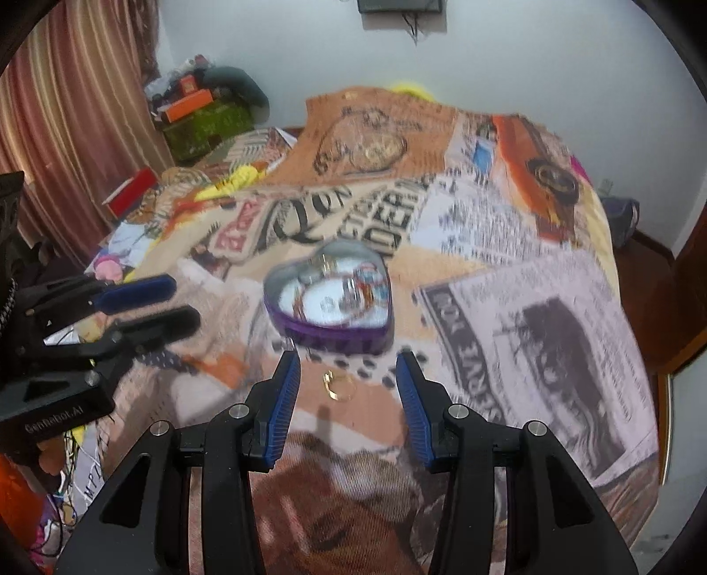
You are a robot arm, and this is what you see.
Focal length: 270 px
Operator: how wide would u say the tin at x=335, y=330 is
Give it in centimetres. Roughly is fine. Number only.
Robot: 10
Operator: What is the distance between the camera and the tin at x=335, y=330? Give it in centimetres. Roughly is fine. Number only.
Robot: 19
